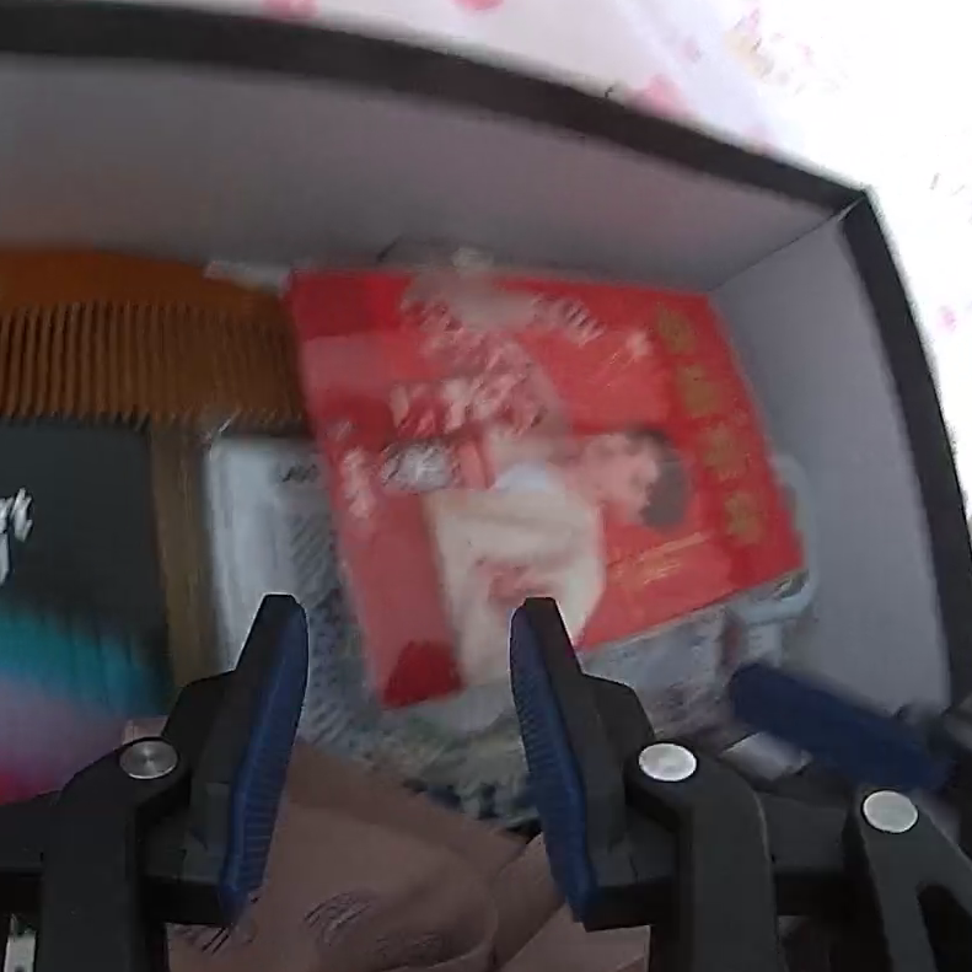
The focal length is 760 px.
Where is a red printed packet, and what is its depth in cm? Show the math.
Pixel: (520, 438)
Edge pixels: (499, 274), (593, 644)
Apparent size = sqrt((593 - 499)**2 + (644 - 274)**2) = 382 px
True size ~ 9.5 cm
Depth = focal length * true size / apparent size = 760 * 9.5 / 382 = 18.9 cm
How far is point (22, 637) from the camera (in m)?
0.12
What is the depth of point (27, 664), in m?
0.12
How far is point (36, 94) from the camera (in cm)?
10.1
